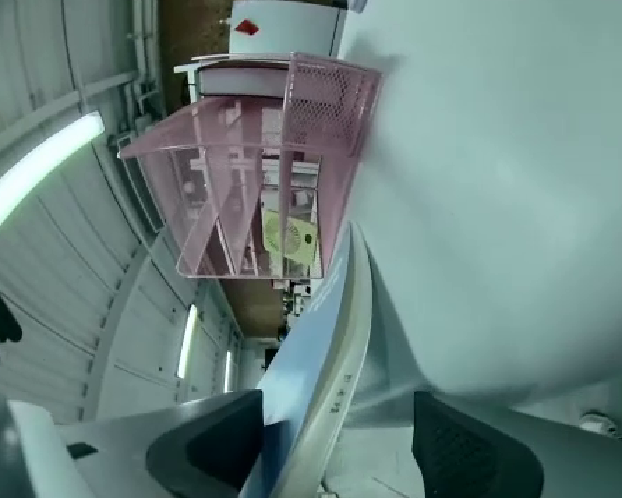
Operator: i need the depth for the point at <140, 221>
1. 237 centimetres
2. 131 centimetres
3. 73 centimetres
4. 40 centimetres
Robot: 1
Operator: i need the depth for the point at <179, 331>
1. 73 centimetres
2. 34 centimetres
3. 332 centimetres
4. 155 centimetres
Robot: 3
Operator: i need the depth for the point at <172, 371>
1. 284 centimetres
2. 437 centimetres
Robot: 1
Operator: i need the depth for the point at <142, 242>
1. 46 centimetres
2. 78 centimetres
3. 134 centimetres
4. 231 centimetres
Robot: 4
